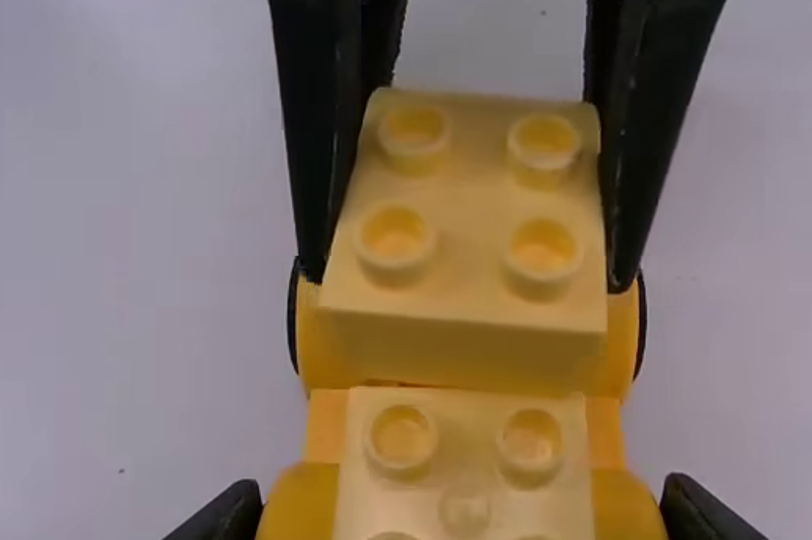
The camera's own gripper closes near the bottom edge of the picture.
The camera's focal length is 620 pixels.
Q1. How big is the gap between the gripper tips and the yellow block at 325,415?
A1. Approx. 1.0 inches.

